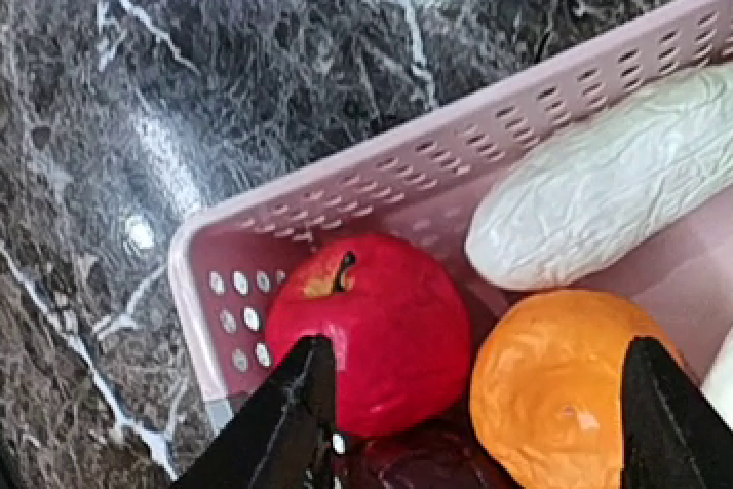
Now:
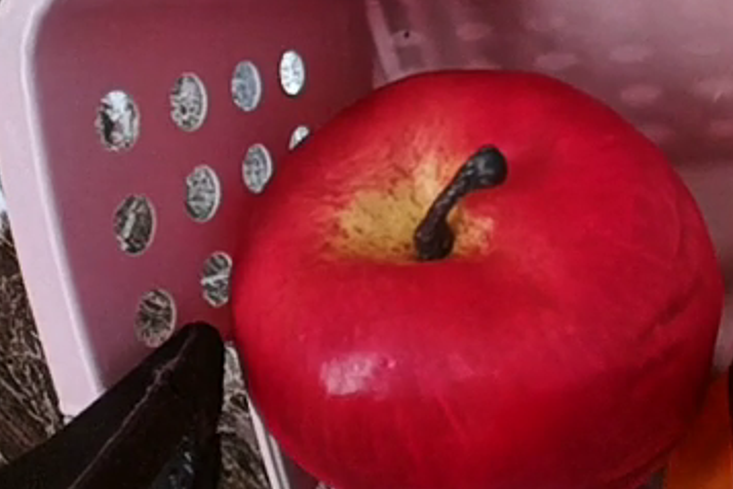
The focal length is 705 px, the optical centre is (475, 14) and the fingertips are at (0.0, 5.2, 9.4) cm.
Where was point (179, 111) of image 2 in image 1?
[237, 285]
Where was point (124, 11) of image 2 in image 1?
[213, 243]
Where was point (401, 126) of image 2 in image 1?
[325, 257]
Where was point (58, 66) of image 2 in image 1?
[194, 260]
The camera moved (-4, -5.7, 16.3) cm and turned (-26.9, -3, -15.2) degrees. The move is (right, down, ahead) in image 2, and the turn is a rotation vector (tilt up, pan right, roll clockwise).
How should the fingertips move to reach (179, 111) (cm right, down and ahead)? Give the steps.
Match in image 1: (237, 285)
Lens distortion: too large to triangulate
Depth by eye ~ 9.8 cm
Right of the camera ~ -4.4 cm
Down from the camera ~ 1.5 cm
From the fingertips = (right, down, depth) - fingertips = (-4.4, 1.5, 9.8) - (0.0, 5.2, 9.4) = (-4.4, -3.7, 0.4) cm
Would closing now pinch that exact spot? no
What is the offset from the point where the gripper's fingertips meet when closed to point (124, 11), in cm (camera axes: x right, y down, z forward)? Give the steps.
Match in image 1: (213, 243)
Lens distortion: too large to triangulate
Depth by eye ~ 8.6 cm
Right of the camera ~ -4.7 cm
Down from the camera ~ 0.0 cm
From the fingertips = (right, down, depth) - fingertips = (-4.7, 0.0, 8.6) - (0.0, 5.2, 9.4) = (-4.7, -5.2, -0.8) cm
Would closing now pinch that exact spot? no
